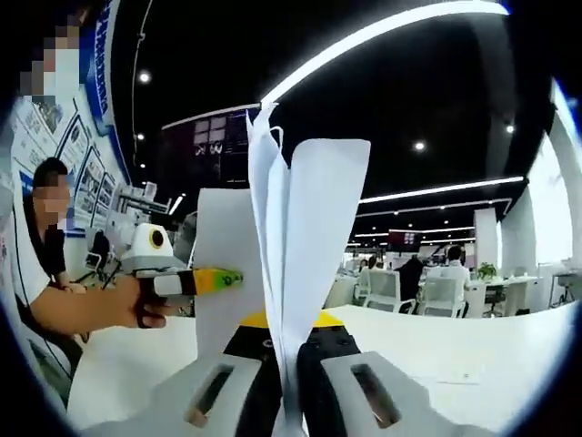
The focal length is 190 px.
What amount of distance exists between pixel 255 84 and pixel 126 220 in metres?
3.98

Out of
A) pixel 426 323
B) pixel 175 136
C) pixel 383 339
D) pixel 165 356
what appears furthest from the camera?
pixel 175 136

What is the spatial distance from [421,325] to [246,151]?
1018 millimetres

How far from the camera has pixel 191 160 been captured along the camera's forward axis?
30.36 inches

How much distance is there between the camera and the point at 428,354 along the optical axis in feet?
1.04

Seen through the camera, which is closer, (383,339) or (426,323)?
(383,339)

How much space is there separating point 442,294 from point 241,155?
239.8 centimetres

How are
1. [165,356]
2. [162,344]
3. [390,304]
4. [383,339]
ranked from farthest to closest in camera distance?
[390,304]
[383,339]
[162,344]
[165,356]

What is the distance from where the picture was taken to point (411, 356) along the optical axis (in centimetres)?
33.5

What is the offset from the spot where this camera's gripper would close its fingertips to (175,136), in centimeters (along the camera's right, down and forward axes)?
(-59.1, -48.3, 64.0)

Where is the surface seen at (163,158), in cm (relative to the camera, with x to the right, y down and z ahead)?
(-66.8, -32.5, 79.9)

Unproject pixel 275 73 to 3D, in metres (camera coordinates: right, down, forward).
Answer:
(-0.189, -1.720, 1.738)

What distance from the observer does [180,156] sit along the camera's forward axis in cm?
77.8

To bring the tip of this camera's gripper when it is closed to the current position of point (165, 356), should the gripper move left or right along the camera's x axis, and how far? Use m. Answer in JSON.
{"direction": "left", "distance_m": 0.266}

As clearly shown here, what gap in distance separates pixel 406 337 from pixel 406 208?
536.2 centimetres

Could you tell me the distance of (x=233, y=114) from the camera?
2.299ft

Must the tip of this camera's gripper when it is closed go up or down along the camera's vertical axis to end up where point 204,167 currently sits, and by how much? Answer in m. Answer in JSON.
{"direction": "up", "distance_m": 0.291}

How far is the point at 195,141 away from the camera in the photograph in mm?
754

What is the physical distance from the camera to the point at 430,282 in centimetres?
174.4

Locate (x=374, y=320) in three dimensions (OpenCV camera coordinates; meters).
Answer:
(0.365, 0.439, 0.705)

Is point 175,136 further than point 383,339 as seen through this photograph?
Yes

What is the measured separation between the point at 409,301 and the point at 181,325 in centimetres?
226.1

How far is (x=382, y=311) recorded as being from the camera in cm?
86.1

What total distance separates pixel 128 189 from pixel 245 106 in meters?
4.76

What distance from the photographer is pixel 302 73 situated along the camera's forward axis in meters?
1.37

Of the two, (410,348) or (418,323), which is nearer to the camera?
(410,348)

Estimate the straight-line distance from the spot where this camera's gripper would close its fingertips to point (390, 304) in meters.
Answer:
2.15
